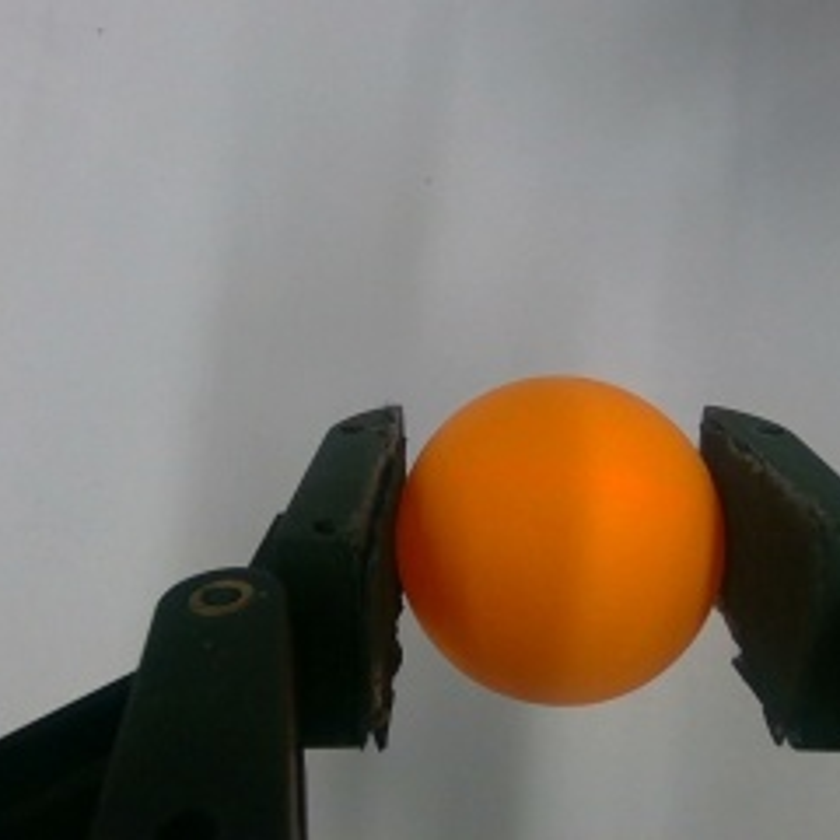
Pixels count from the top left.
[request] What gripper opening do I need for the small smooth orange ball at 561,519?
[reply] 3.3 cm
[request] Distance of the small smooth orange ball at 561,519 from the lens?
[reply] 7.2 cm
